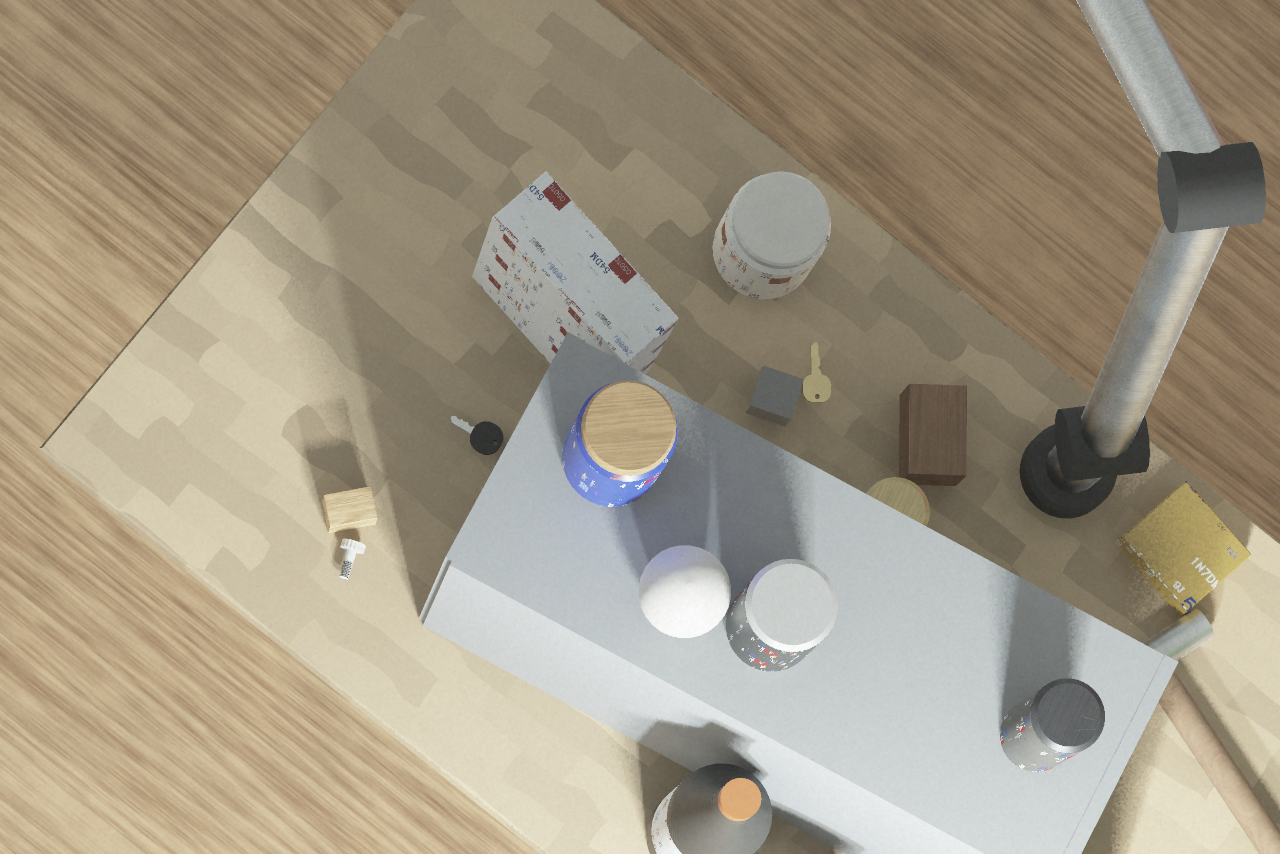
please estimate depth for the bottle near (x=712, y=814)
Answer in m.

3.65

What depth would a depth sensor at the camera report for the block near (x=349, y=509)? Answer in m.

3.88

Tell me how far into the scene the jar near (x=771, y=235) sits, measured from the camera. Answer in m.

3.86

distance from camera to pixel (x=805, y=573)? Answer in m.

3.48

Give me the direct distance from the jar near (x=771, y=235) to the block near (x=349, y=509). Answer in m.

0.39

